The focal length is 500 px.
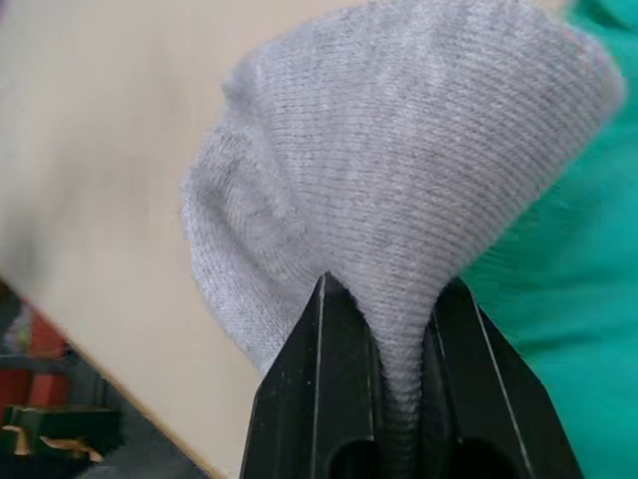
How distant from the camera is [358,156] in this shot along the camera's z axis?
0.227 feet

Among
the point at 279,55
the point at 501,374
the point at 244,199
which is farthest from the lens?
the point at 244,199

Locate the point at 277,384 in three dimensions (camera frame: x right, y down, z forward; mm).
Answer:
(-5, 18, 65)

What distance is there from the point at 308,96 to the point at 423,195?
0.028m

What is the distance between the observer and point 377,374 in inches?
2.48

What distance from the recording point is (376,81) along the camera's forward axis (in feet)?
0.229

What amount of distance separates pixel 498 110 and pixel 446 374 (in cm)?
3.4

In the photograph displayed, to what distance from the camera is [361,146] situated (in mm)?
69

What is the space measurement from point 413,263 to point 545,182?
2.3 centimetres

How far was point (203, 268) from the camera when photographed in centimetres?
12.2

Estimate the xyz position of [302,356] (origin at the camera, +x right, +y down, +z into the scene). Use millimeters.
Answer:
(-2, 15, 66)

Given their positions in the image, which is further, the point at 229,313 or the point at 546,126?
the point at 229,313

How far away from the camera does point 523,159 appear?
0.065 meters

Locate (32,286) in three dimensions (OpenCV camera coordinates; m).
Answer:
(-0.260, 0.042, 0.477)

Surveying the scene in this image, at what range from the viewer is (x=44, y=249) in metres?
0.481

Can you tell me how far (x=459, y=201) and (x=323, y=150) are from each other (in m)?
0.022

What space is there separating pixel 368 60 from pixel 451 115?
0.017 m

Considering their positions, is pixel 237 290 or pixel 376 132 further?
pixel 237 290

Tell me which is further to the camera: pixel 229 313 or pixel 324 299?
pixel 229 313

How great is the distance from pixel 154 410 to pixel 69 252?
189 mm

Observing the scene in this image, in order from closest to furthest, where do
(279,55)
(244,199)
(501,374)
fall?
(501,374)
(279,55)
(244,199)

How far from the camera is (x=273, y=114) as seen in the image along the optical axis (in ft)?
0.290

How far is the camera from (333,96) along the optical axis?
75 millimetres
